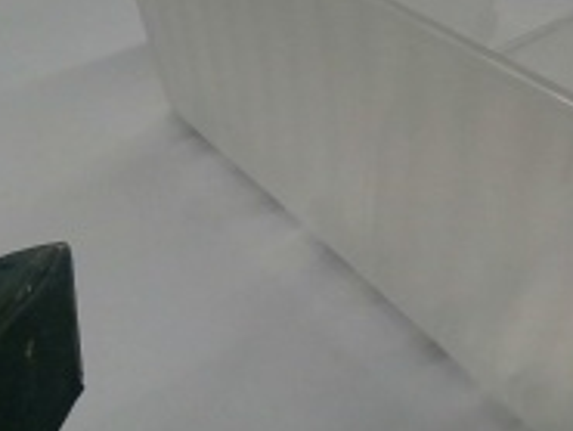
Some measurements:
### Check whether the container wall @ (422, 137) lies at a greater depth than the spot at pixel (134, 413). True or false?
false

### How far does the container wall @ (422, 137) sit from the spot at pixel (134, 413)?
approximately 0.100 meters

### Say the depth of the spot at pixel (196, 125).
approximately 0.249 meters

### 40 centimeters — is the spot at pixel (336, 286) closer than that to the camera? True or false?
true

